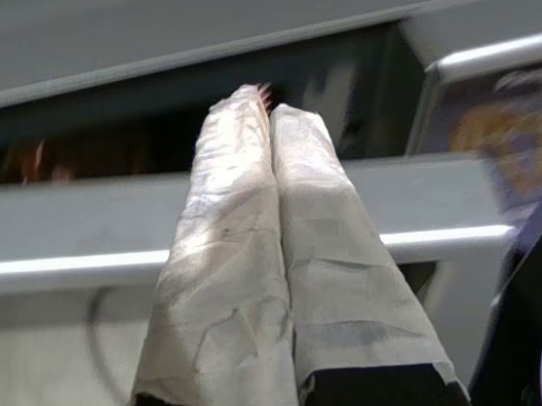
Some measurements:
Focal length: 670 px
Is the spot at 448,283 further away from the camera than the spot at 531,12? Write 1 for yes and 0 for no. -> 0
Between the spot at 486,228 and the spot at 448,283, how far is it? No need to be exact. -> ~24 mm
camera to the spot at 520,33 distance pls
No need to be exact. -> ~259 mm
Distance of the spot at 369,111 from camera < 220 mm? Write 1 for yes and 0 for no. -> 0
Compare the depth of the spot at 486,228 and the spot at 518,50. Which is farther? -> the spot at 518,50
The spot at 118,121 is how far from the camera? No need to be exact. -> ~249 mm
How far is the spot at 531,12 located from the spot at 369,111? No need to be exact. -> ~74 mm
